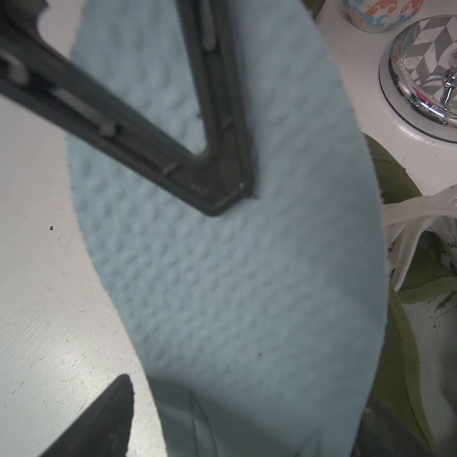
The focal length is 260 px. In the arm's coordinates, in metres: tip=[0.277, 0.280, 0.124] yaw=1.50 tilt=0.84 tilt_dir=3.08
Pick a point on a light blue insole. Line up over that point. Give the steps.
Light blue insole: pixel (226, 277)
Where the gripper would land: (212, 361)
Gap right in the image: about 0.000 m
Gap up in the image: about 0.027 m
Image right, in the arm's axes = (cos(yaw), sin(yaw)) = (cos(1.50), sin(1.50)) = (0.071, 0.997)
Image up, in the arm's axes = (-sin(yaw), cos(yaw)) = (-0.997, 0.071)
Move = gap right * image right + gap up * image up = 0.000 * (0.071, 0.997) + 0.027 * (-0.997, 0.071) = (-0.027, 0.002) m
New position = tip + move = (0.277, 0.280) + (-0.027, 0.002) = (0.250, 0.282) m
Distance to move = sqrt((-0.027)^2 + 0.002^2) = 0.027 m
Lined up already (within 0.02 m)? 0.027 >= 0.02, so no
